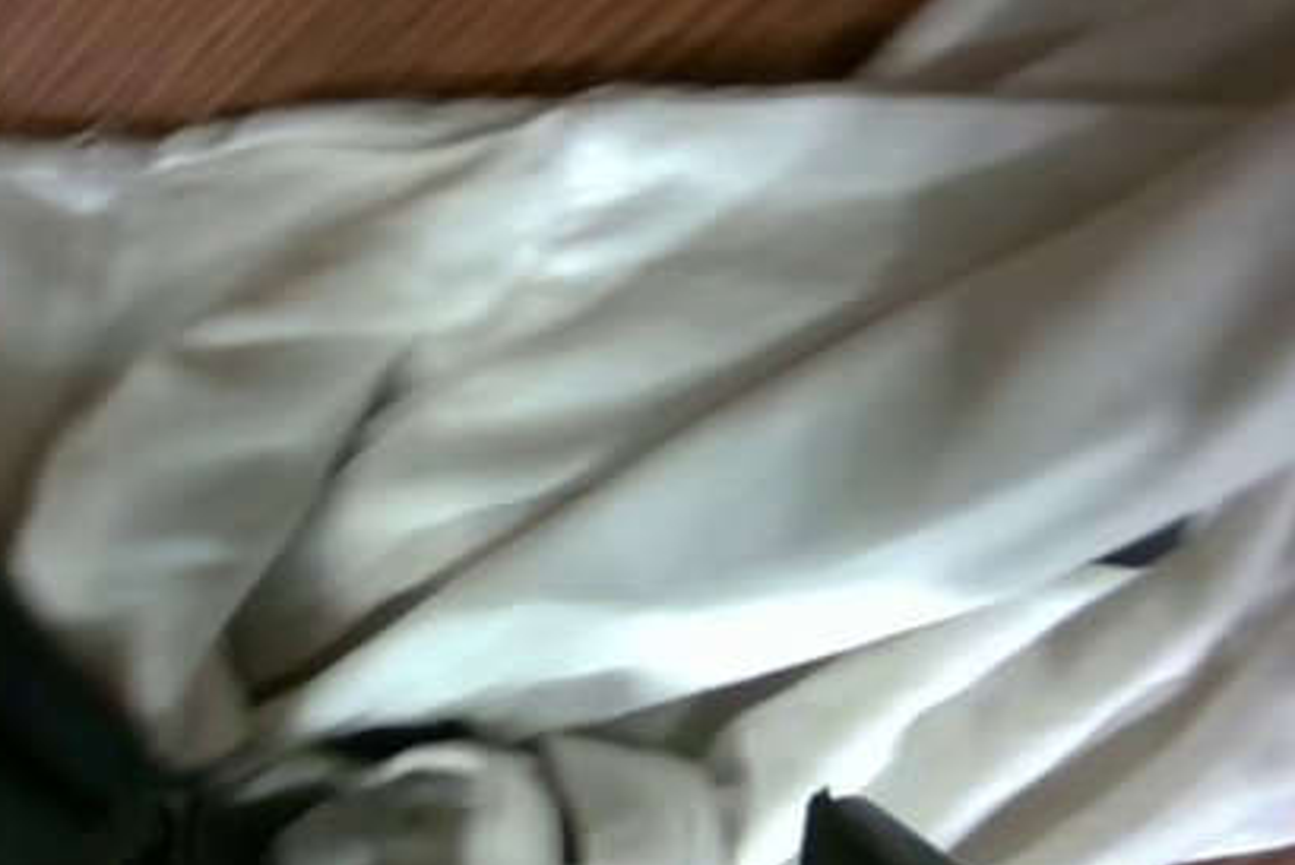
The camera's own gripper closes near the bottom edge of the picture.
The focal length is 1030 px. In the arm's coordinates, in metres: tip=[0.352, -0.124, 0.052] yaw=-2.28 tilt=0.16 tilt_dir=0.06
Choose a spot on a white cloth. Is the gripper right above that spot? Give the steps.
White cloth: at (628, 416)
Spot straight below the gripper: (538, 640)
Error right in the picture ≈ 0.011 m
Error up in the picture ≈ 0.028 m
Picture right, in the arm's axes = (cos(yaw), sin(yaw)) = (cos(-2.28), sin(-2.28)) = (-0.651, -0.759)
Picture up, in the arm's axes = (-sin(yaw), cos(yaw)) = (0.759, -0.651)
Move = error right * picture right + error up * picture up = 0.011 * (-0.651, -0.759) + 0.028 * (0.759, -0.651) = (0.014, -0.027) m
New position = tip + move = (0.352, -0.124) + (0.014, -0.027) = (0.366, -0.151) m
Length of the move = sqrt(0.014^2 + (-0.027)^2) = 0.030 m
Lined up (within 0.02 m)? 0.030 >= 0.02, so no
